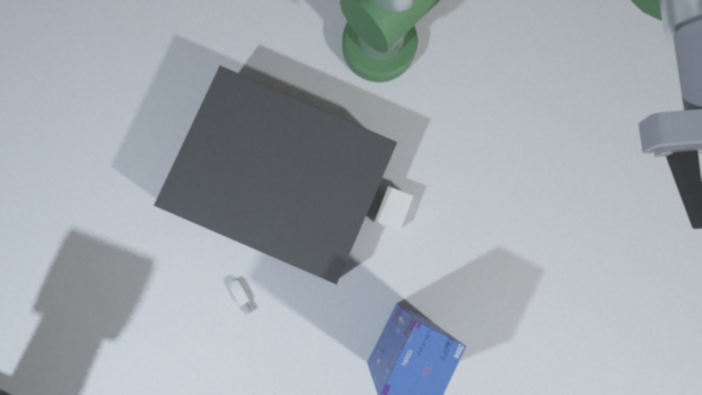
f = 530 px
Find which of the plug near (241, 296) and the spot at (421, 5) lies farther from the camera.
the plug near (241, 296)
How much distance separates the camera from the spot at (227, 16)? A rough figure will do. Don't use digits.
seventy-seven centimetres
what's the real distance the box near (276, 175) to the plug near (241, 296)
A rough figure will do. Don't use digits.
eighteen centimetres
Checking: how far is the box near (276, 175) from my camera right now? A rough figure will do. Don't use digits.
sixty-seven centimetres
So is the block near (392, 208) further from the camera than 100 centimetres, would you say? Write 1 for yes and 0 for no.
0
